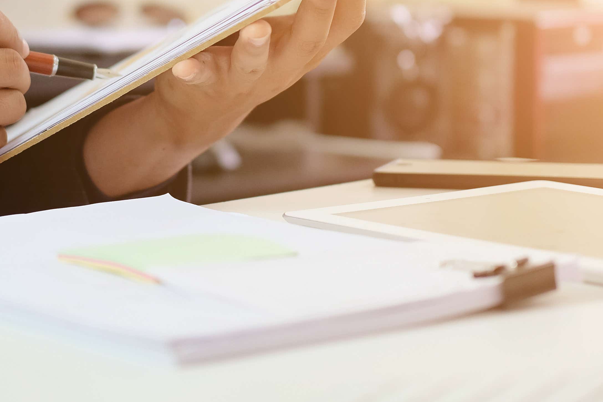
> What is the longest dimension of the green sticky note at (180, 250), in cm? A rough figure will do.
Roughly 9 centimeters
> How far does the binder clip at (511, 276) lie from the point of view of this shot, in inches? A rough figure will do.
Roughly 21 inches
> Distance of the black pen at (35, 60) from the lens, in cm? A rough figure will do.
Roughly 80 centimeters
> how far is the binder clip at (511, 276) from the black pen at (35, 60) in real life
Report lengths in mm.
Roughly 343 millimeters
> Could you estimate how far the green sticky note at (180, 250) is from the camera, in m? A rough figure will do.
Roughly 0.57 meters
